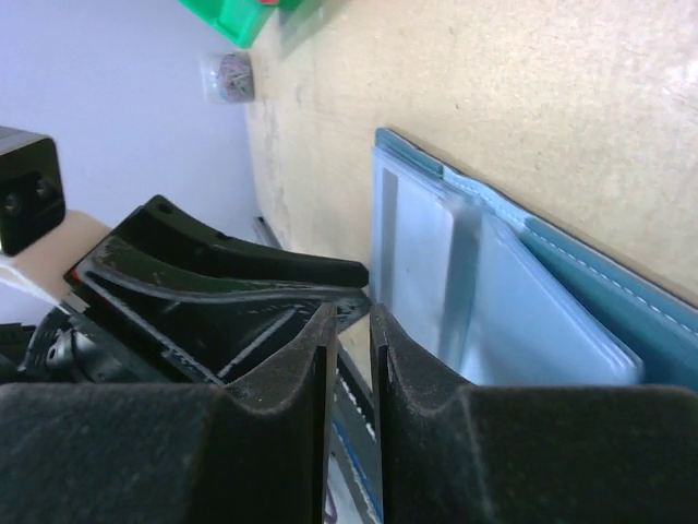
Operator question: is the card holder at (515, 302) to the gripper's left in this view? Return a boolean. false
